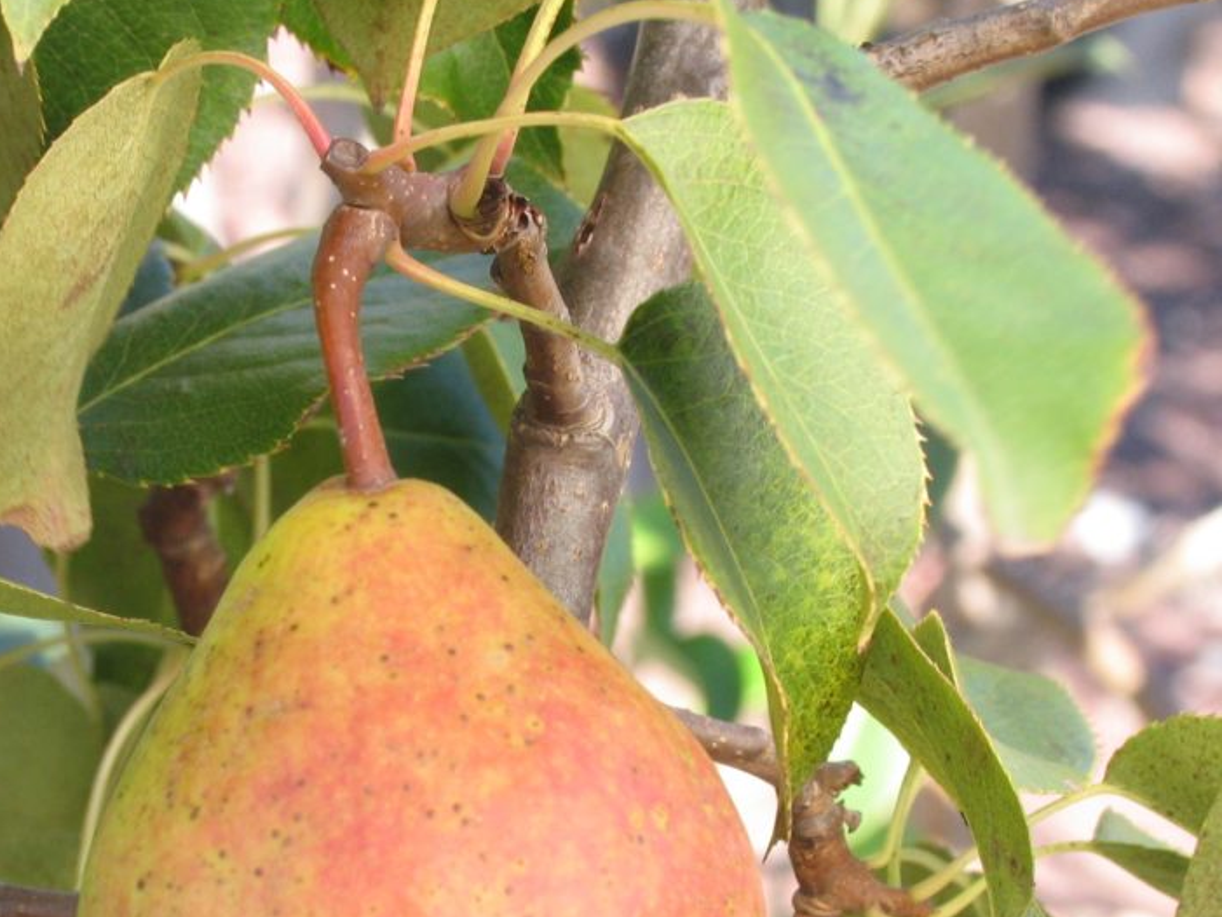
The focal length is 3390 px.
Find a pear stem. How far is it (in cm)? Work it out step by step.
Location: (340, 337)
Endpoints: (344, 204), (361, 490)
Size in the image = sqrt((361 - 344)^2 + (490 - 204)^2) = 287 px
Actual size ≈ 3.1 cm
Distance = focal length * actual size / size in the image = 3390 * 3.1 / 287 = 36.6 cm
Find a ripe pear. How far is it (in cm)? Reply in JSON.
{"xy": [410, 905], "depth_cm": 33.8}
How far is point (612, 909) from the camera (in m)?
0.34
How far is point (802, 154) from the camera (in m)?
0.28
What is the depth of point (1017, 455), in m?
0.26
